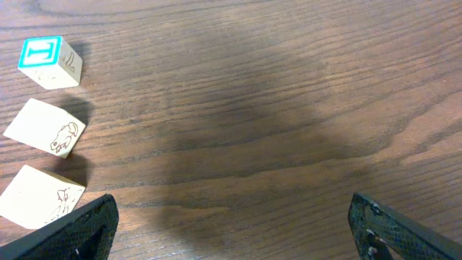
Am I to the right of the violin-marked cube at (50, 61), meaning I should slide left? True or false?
true
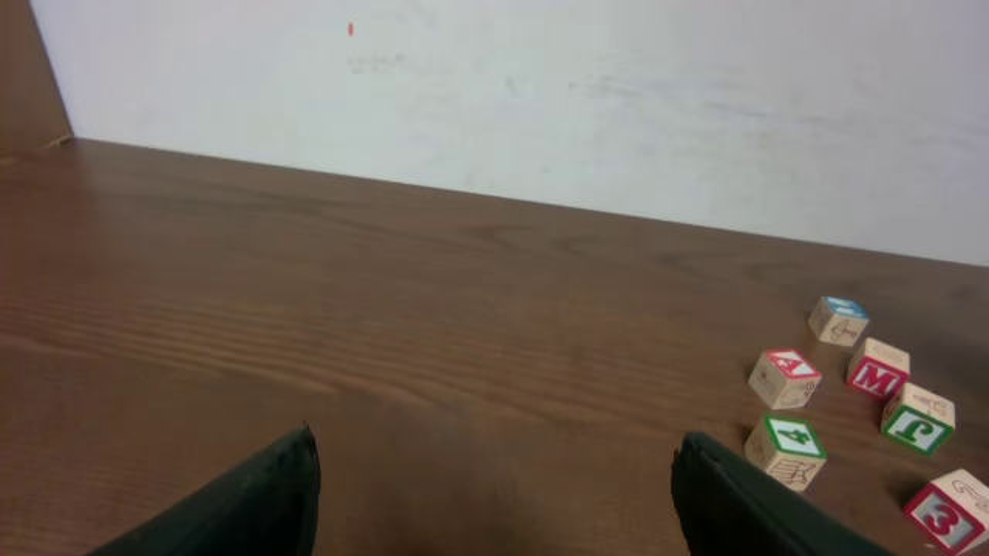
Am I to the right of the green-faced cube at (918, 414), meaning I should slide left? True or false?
false
